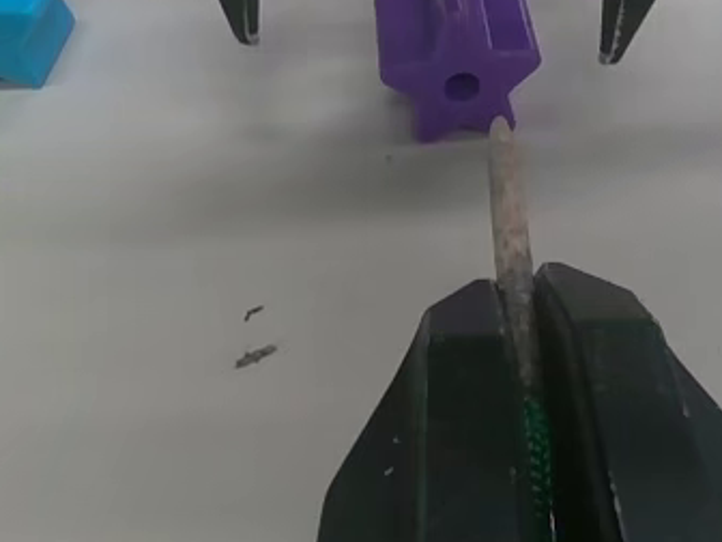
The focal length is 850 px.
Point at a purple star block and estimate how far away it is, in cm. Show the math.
Pixel: (458, 39)
Opposite edges: (380, 58), (530, 23)
Size in pixels = √((530 - 380)² + (58 - 23)²) = 154 px
Actual size ≈ 3.1 cm
Depth = focal length · actual size / size in pixels = 850 · 3.1 / 154 = 17.1 cm
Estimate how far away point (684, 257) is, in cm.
15.7
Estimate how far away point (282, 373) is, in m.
0.147
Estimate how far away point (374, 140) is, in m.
0.185
